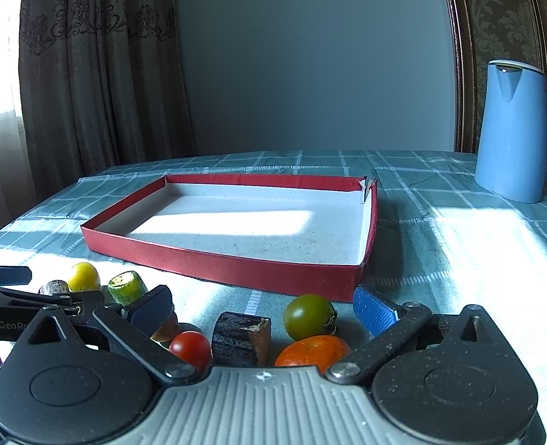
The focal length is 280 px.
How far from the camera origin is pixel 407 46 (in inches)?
31.97

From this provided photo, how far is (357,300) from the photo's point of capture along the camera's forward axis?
12.3 cm

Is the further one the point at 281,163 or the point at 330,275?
the point at 281,163

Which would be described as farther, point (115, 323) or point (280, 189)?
point (280, 189)

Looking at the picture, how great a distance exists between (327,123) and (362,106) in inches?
6.53

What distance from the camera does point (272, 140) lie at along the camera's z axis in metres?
1.22

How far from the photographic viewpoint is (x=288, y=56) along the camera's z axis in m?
1.02

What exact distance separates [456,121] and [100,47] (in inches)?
52.77

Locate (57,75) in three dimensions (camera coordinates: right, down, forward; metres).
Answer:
(-0.755, -0.517, 0.672)

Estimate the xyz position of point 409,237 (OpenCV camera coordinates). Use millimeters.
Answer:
(143, 16, 273)

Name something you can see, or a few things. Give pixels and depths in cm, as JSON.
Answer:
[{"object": "tangerine", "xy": [312, 350], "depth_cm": 13.3}]

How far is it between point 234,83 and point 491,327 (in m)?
1.30

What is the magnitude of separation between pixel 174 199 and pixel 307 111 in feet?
2.81

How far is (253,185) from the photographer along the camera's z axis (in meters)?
0.39

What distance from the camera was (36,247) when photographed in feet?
1.03

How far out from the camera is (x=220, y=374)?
2.20 inches

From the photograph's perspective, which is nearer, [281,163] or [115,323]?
[115,323]

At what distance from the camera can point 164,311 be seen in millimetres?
109
